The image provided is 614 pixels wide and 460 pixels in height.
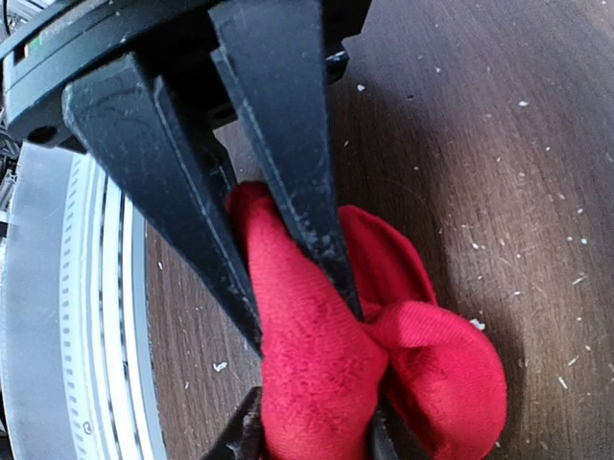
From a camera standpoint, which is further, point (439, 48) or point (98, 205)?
point (98, 205)

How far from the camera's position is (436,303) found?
87 mm

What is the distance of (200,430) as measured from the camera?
0.122m

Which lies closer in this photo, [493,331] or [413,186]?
[493,331]

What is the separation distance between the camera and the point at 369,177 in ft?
0.351

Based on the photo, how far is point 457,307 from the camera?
86mm

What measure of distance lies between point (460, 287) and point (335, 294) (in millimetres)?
45

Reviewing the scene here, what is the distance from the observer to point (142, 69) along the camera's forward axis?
0.151 ft

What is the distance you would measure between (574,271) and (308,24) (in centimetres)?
9.1

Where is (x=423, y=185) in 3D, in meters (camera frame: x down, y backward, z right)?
(-0.013, -0.098, 0.035)

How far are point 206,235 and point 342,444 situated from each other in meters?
0.049

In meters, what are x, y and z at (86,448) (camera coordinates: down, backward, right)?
(0.168, -0.167, -0.171)

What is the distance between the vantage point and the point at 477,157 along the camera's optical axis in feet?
0.297

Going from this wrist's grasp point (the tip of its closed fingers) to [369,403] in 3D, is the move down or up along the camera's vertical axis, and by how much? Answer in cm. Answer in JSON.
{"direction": "up", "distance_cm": 1.9}

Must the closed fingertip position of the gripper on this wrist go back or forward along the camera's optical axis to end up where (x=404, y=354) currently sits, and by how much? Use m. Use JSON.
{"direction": "back", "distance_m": 0.018}

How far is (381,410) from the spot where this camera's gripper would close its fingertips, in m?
0.026

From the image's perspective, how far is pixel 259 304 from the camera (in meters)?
0.063

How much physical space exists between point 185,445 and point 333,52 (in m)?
0.176

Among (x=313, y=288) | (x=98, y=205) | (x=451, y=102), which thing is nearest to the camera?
(x=313, y=288)

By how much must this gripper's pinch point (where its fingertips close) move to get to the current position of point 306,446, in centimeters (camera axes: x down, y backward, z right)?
(-1.2, 3.8, -0.2)

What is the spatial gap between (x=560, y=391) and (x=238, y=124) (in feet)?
0.532

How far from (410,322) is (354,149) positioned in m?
0.064

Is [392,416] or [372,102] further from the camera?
[372,102]

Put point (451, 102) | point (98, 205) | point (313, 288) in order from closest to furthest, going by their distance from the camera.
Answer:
point (313, 288) < point (451, 102) < point (98, 205)

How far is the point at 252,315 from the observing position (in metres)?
0.072

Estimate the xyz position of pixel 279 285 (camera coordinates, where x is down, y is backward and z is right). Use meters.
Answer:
(0.011, -0.061, -0.006)

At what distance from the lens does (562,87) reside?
7.8 centimetres
